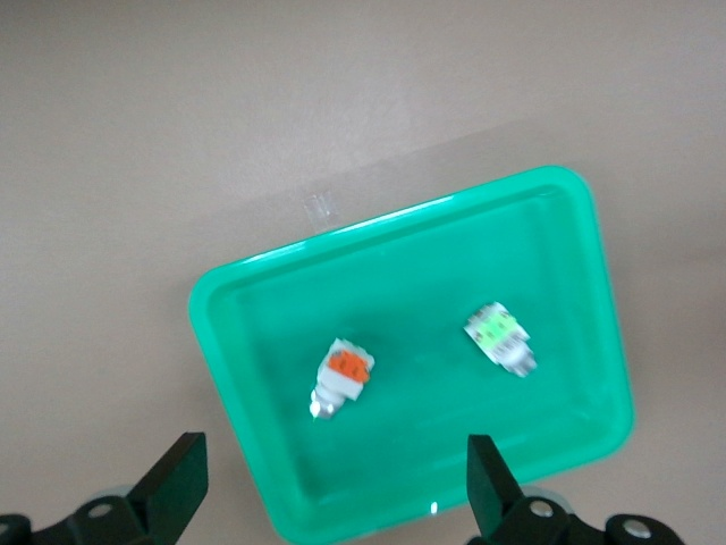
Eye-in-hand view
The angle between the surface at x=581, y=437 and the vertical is 28 deg.
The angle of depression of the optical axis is 80 deg.
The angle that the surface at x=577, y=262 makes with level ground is 69 deg.
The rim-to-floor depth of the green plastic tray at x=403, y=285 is 0.029 meters.
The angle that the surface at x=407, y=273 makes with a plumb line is 89 deg.
